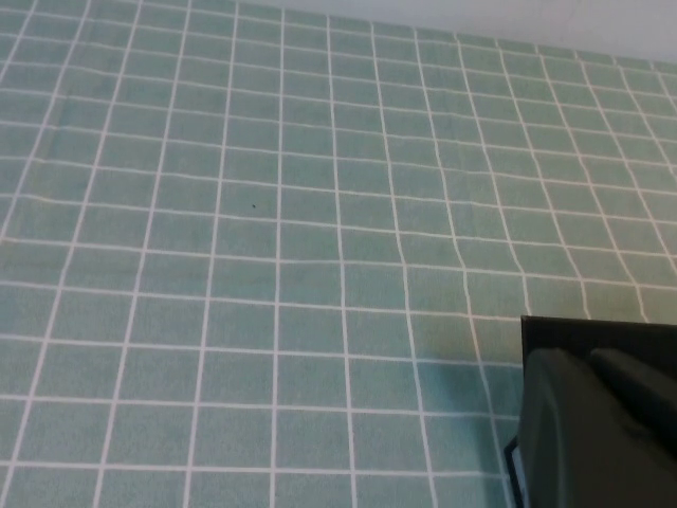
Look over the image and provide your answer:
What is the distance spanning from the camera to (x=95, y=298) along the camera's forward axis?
0.425 m

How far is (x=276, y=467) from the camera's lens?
37.4 cm

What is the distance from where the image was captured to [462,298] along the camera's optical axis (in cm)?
47.7

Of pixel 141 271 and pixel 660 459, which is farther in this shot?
pixel 141 271

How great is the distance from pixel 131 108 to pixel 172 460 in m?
0.315

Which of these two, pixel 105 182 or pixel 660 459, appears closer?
pixel 660 459

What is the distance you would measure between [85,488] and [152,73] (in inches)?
14.75

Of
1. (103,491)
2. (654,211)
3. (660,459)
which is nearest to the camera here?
(660,459)

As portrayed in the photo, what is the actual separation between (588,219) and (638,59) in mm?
302

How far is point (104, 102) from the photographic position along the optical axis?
1.794 feet

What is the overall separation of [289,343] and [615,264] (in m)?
0.283

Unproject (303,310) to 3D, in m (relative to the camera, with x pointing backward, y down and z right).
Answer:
(-0.446, 0.033, -0.022)

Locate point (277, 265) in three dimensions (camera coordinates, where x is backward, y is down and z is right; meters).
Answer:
(-0.468, 0.001, -0.042)

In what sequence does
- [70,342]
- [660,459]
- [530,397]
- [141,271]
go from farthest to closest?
[141,271]
[70,342]
[530,397]
[660,459]

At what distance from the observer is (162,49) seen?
0.605 meters

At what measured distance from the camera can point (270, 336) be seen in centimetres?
42.9

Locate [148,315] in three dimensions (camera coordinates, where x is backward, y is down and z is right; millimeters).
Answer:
(-423, 35, -123)

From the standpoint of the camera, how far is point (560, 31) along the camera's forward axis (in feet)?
2.369

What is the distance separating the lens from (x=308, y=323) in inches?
17.34

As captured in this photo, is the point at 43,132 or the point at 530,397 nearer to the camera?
the point at 530,397

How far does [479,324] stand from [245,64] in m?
0.337

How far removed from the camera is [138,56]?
0.592 m

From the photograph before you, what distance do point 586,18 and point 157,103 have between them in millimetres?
478
